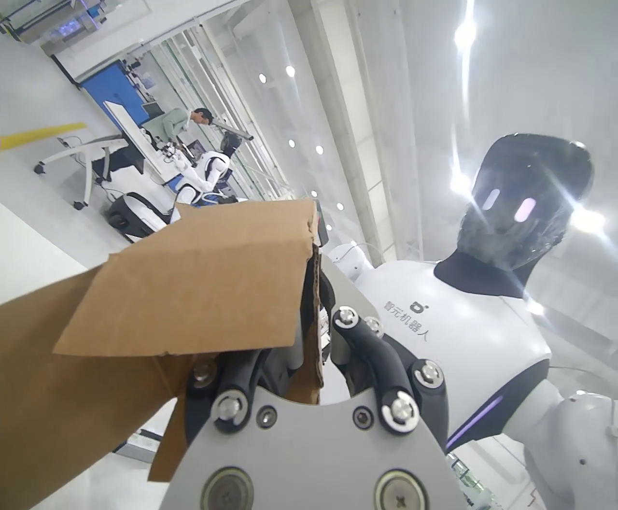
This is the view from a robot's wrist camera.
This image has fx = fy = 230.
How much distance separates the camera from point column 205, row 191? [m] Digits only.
2.430

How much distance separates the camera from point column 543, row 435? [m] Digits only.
0.249

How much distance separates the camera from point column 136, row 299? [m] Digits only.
0.078

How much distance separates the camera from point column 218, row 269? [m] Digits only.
0.085

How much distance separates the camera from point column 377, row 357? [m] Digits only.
0.075

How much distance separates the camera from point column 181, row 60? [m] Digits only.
4.708

